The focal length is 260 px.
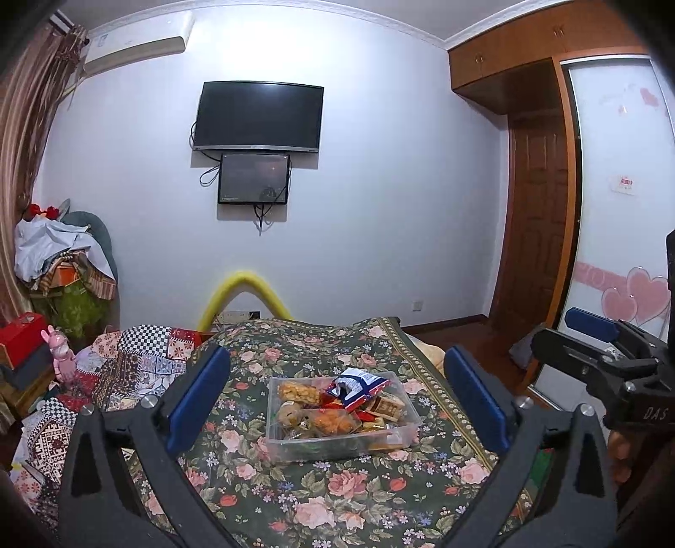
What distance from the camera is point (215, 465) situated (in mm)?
304

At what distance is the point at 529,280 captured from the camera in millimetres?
1720

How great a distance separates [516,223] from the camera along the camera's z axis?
183.9 cm

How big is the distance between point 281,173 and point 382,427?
130.5 cm

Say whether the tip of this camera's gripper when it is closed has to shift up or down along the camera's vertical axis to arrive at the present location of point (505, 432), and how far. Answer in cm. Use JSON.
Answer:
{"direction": "down", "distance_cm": 1.8}

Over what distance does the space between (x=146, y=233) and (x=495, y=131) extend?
111.85 inches

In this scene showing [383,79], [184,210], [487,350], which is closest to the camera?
[184,210]

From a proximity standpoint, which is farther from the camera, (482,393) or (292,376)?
(292,376)

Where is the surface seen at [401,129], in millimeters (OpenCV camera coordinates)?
(433, -975, 1542)

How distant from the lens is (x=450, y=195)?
1802 mm

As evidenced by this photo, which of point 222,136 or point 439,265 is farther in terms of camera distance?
point 439,265

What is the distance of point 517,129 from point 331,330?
7.592 ft

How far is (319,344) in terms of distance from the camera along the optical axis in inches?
31.25

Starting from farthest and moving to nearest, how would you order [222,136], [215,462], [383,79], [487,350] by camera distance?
[487,350] → [383,79] → [222,136] → [215,462]

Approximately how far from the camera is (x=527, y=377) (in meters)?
1.119

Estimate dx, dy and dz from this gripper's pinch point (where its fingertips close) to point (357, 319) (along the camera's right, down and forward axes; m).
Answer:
(0.133, 0.297, 1.691)

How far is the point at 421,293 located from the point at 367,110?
139.6 cm

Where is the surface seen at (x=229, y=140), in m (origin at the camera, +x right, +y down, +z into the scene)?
(-0.592, -0.720, 1.195)

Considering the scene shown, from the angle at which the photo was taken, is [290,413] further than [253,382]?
No

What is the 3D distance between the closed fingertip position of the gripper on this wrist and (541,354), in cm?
11.4

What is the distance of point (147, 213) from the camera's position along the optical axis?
119.6 centimetres

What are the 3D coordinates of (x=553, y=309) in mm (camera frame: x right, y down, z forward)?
(1120, 191, 999)

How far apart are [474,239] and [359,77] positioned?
1.569 m

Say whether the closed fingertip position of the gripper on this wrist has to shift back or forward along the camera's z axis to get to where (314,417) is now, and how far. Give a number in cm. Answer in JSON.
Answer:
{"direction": "forward", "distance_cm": 22.7}

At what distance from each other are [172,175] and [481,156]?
7.559ft

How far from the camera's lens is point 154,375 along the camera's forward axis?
702mm

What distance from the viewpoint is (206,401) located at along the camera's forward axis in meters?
0.087
